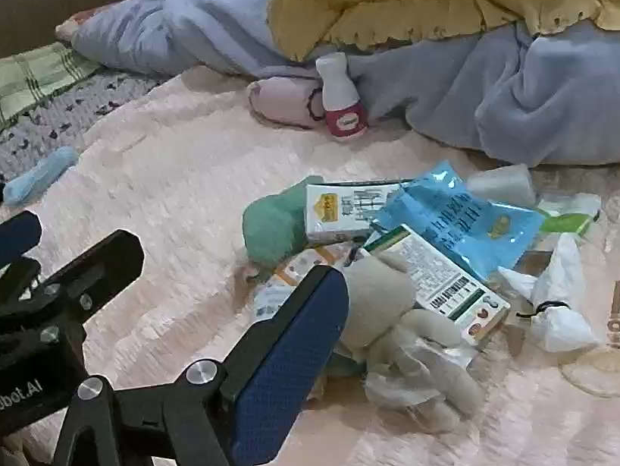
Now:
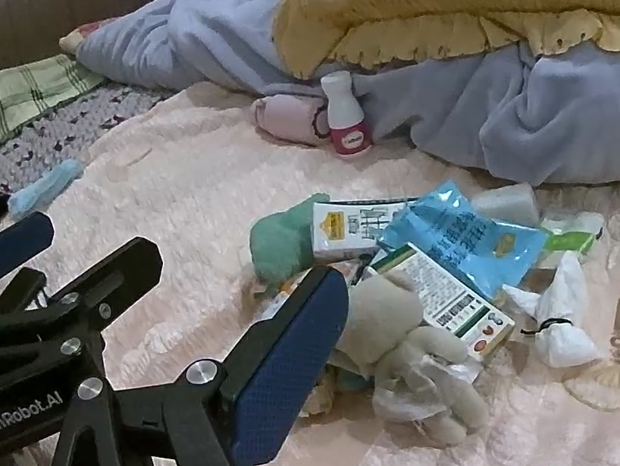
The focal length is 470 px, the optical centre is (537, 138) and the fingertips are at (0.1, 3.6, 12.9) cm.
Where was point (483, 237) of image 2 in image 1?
[479, 219]
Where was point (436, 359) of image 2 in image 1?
[430, 343]
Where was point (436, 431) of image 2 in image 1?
[429, 417]
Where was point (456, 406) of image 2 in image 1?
[449, 392]
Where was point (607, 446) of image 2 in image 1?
[604, 434]
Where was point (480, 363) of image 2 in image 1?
[475, 347]
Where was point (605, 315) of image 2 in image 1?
[602, 298]
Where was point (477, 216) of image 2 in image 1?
[472, 197]
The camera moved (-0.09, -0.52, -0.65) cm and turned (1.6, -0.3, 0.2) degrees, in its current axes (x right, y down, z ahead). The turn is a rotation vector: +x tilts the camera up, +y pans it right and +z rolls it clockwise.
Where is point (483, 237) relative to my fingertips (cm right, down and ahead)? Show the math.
In image 1: (479, 219)
Lens distortion: small
With the camera's turn undone = (479, 219) rotated by (-1.6, 0.3, -0.2) degrees = (482, 233)
Disparity in y = 233 - 237 = -4 px, too small to triangulate
Depth by eye: about 37.4 cm
Right of the camera = (x - centre x) * depth / focal length = (483 - 537) * 37.4 / 470 = -4.3 cm
Down from the camera = (y - centre y) * depth / focal length = (237 - 138) * 37.4 / 470 = 7.9 cm
Offset = (right, down, depth) - fingertips = (-4.3, 7.9, 37.4) - (0.1, 3.6, 12.9) = (-4.4, 4.3, 24.5) cm
Is that point where the fingertips would close? no
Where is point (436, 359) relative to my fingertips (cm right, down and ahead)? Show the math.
In image 1: (430, 343)
Lens distortion: too large to triangulate
Depth by eye: about 25.8 cm
Right of the camera: about -6.1 cm
Down from the camera: about 13.4 cm
Offset = (right, down, depth) - fingertips = (-6.1, 13.4, 25.8) - (0.1, 3.6, 12.9) = (-6.2, 9.8, 12.9) cm
Is that point where the fingertips would close? no
